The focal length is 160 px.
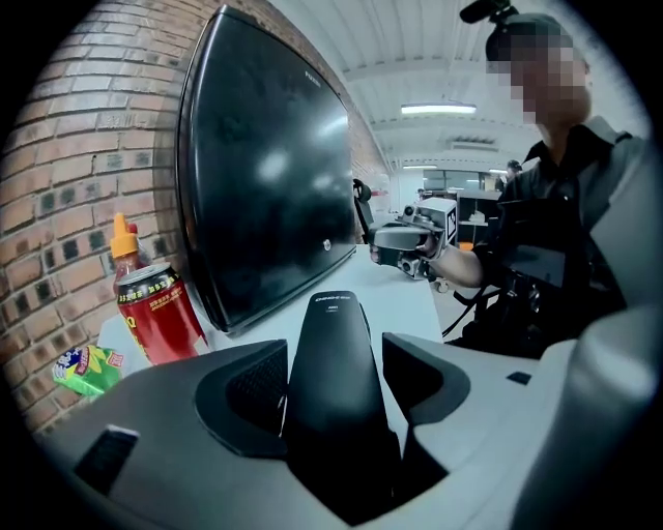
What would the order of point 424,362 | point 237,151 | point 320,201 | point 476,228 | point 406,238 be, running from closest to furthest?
point 424,362, point 237,151, point 406,238, point 320,201, point 476,228

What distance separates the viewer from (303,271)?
0.834 ft

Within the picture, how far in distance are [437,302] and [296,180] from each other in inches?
79.31

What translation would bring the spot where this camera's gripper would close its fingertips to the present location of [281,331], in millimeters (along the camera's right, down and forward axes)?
(-71, 31, 70)

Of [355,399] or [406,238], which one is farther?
[406,238]

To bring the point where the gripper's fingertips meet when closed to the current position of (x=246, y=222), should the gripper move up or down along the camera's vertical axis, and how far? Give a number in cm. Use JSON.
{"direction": "up", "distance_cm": 10.0}

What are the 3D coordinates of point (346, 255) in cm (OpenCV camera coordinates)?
(3.6, -2.2, 39.5)

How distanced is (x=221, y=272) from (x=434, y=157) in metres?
5.526

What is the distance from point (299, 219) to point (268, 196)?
0.065m

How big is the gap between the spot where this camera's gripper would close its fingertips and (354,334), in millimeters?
11

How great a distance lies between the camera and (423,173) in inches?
154.78

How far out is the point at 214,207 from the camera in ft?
0.420

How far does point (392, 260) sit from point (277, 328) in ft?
0.740

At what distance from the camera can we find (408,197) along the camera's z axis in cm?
422.3

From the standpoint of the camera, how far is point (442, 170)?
12.203ft

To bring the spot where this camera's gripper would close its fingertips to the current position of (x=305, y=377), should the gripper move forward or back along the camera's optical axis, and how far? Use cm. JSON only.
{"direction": "back", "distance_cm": 3.1}

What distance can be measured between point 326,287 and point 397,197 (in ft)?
16.189

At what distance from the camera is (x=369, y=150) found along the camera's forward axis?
2.303 meters

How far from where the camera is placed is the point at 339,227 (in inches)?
13.91

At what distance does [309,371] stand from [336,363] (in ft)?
0.055

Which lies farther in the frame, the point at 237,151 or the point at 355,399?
the point at 237,151

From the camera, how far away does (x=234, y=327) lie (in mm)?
157

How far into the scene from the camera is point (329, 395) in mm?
67

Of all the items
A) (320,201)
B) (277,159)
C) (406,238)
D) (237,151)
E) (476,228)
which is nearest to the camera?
(237,151)

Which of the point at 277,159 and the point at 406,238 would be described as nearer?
the point at 277,159

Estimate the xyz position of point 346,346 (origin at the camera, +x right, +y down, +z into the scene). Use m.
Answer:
(0.009, 0.055, 0.096)

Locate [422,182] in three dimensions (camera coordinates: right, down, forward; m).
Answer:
(2.680, -2.429, 4.007)
